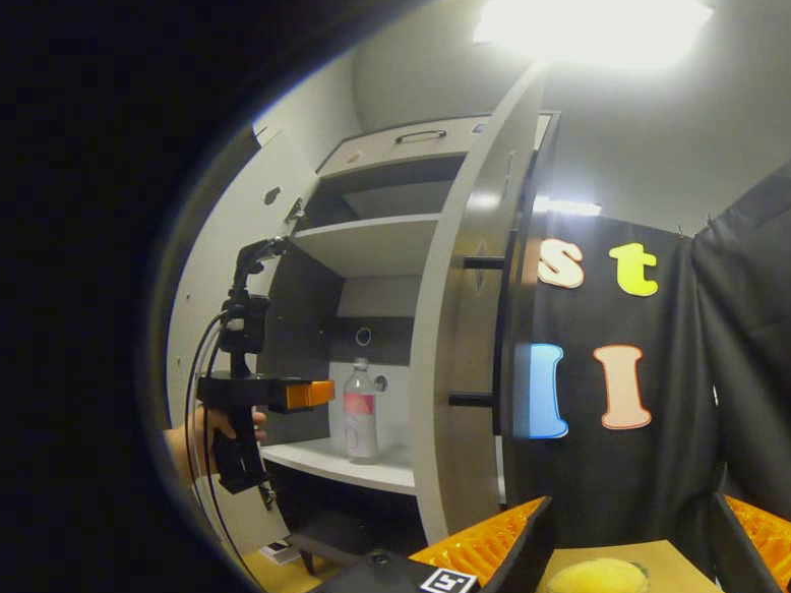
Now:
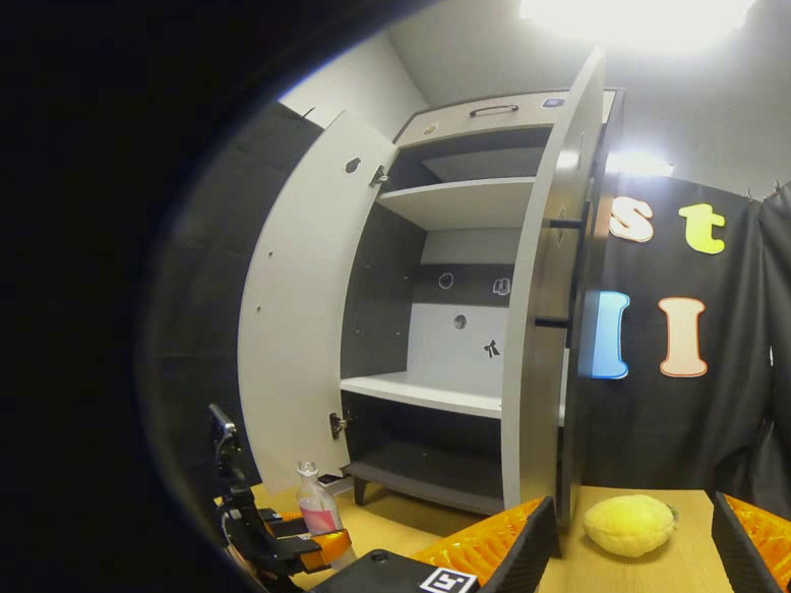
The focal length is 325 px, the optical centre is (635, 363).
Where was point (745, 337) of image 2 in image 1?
[687, 380]
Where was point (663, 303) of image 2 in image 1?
[598, 353]
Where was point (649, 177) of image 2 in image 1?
[577, 217]
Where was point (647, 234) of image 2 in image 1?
[577, 279]
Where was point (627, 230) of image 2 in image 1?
[557, 275]
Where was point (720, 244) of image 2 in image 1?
[653, 285]
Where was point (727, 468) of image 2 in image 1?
[686, 515]
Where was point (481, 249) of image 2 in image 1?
[400, 300]
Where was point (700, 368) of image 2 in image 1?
[643, 418]
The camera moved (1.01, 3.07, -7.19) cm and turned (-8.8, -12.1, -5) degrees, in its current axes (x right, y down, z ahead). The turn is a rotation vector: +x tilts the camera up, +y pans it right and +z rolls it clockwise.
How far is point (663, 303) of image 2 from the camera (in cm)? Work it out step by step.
In image 1: (598, 353)
Lens distortion: too large to triangulate
Estimated depth ≈ 108.3 cm
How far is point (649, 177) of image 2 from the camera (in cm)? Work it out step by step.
In image 1: (577, 217)
Lens distortion: too large to triangulate
Estimated depth ≈ 113.6 cm
